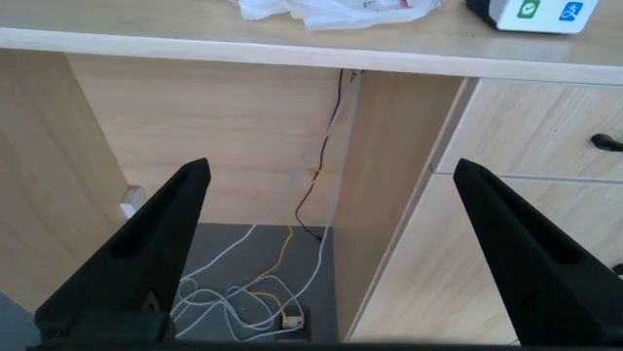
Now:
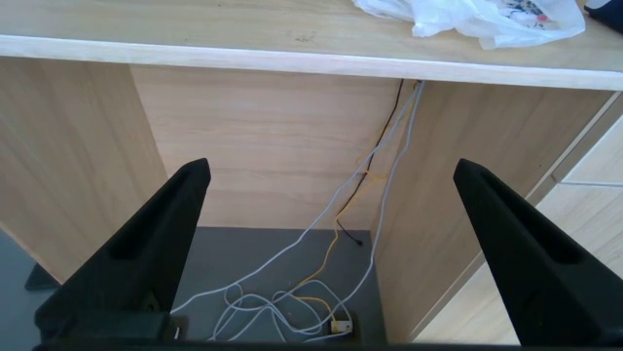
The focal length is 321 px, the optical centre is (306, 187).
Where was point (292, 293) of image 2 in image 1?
[246, 289]
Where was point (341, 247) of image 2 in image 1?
[300, 243]
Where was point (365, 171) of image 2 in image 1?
[317, 166]
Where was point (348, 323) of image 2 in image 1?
[300, 318]
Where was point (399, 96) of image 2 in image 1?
[340, 88]
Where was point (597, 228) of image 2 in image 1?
hidden
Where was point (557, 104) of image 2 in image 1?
[431, 92]
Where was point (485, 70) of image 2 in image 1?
[301, 52]
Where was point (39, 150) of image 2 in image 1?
out of view
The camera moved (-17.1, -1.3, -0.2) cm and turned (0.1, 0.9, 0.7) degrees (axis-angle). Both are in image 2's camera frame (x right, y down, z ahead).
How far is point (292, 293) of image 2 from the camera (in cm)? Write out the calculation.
Match in image 1: (246, 289)
Lens distortion: small
Without the rotation = (246, 289) rotated by (-0.1, -0.9, -0.7) degrees = (242, 291)
Parallax in x = 242 − 292 = -50 px
Pixels from centre = 242 − 306 = -64 px
Depth = (focal length × move right − pixels from centre × move ahead) / parallax = (321 × (-17.1) − (-64) × (-0.2)) / (-50) = (-5489.1 − 12.8) / (-50) = -5501.9 / (-50) = 110.0 cm
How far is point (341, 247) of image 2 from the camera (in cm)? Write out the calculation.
Match in image 1: (300, 243)
Lens distortion: small
Without the rotation = (300, 243) rotated by (-0.1, -0.9, -0.7) degrees = (296, 244)
Parallax in x = 296 − 341 = -45 px
Pixels from centre = 296 − 306 = -10 px
Depth = (focal length × move right − pixels from centre × move ahead) / parallax = (321 × (-17.1) − (-10) × (-0.2)) / (-45) = (-5489.1 − 2) / (-45) = -5491.1 / (-45) = 122.0 cm
